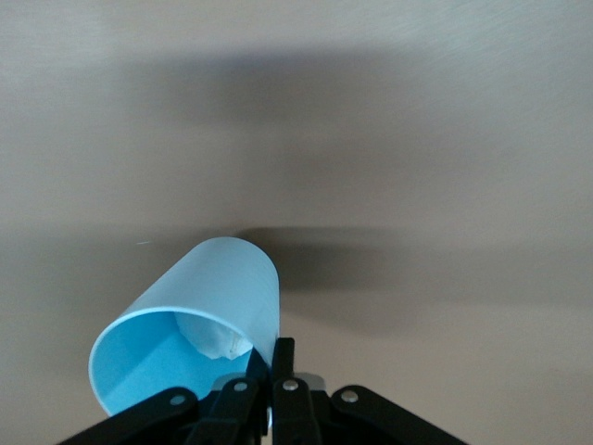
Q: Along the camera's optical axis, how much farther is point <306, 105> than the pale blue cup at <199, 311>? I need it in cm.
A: The depth offset of point <306, 105> relative to the pale blue cup at <199, 311> is 4.5 centimetres.
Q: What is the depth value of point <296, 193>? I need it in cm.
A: The depth of point <296, 193> is 19.6 centimetres.
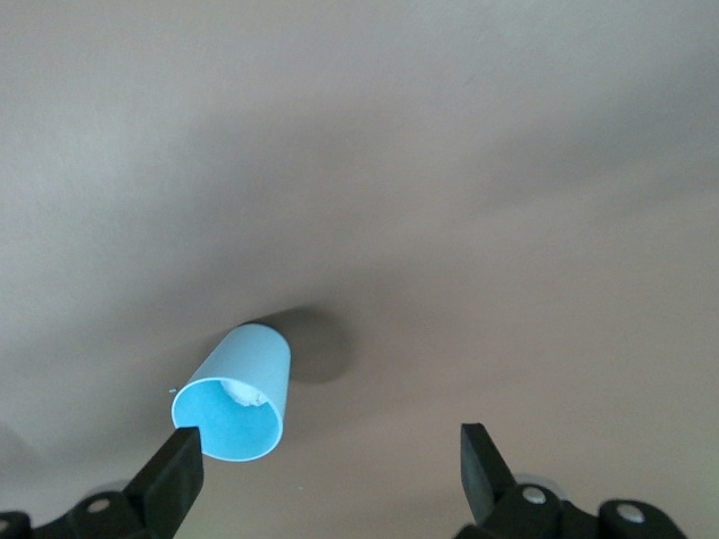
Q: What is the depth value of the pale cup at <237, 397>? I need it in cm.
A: The depth of the pale cup at <237, 397> is 33.5 centimetres.
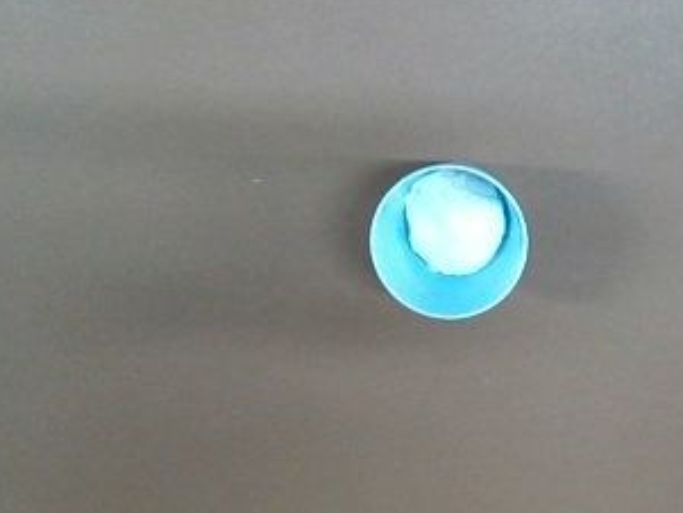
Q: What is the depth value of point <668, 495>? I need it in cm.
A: The depth of point <668, 495> is 51.9 centimetres.
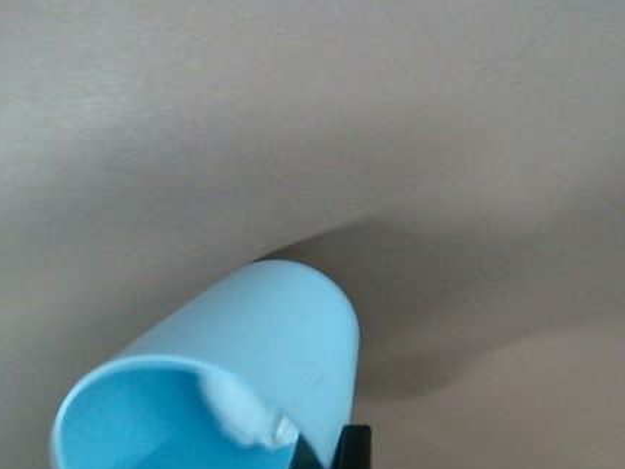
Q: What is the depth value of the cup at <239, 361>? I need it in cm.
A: The depth of the cup at <239, 361> is 13.9 centimetres.
